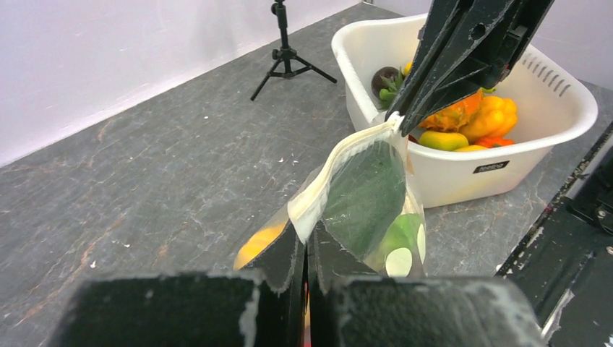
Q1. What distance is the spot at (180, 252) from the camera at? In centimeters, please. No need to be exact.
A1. 44

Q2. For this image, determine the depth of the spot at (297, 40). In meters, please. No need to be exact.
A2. 0.82

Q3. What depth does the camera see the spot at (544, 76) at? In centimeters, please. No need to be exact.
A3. 44

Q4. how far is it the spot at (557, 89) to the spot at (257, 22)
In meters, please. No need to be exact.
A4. 0.65

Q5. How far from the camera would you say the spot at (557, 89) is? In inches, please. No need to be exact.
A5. 16

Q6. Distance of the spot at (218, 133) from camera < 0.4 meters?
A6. Nope.

